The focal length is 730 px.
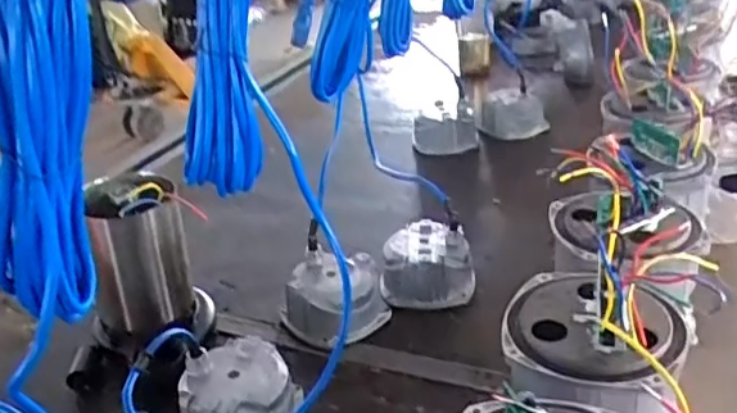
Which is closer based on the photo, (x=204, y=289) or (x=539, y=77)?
(x=204, y=289)

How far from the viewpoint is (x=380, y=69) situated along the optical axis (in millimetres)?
2028

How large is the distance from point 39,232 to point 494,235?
74.5 centimetres

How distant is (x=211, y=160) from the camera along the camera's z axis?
703 mm

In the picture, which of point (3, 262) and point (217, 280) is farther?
point (217, 280)

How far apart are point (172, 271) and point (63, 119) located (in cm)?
50.2

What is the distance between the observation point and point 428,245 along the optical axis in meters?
1.025

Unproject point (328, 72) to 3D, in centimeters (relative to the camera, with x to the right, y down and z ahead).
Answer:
(-5.2, -17.3, 94.2)

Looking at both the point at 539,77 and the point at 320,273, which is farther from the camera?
the point at 539,77

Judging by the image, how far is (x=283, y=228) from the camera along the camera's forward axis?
4.500 feet

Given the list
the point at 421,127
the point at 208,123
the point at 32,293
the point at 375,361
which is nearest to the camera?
the point at 32,293

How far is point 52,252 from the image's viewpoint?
1.609ft

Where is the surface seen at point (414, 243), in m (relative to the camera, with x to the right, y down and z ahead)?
(0.064, 0.052, 1.034)

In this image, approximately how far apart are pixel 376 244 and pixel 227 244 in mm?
260

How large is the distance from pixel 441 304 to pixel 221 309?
311 mm

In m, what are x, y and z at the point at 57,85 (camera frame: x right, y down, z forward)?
(-0.192, -0.075, 0.450)

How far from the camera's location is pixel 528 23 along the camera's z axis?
7.827ft

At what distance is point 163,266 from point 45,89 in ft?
1.669

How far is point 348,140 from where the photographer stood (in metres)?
1.425

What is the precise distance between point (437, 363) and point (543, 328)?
0.356 metres

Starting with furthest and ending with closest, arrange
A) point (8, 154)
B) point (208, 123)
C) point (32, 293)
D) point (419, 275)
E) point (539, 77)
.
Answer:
point (539, 77)
point (419, 275)
point (208, 123)
point (32, 293)
point (8, 154)

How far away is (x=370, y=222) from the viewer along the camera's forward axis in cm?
125.7

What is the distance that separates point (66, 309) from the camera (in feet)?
1.720
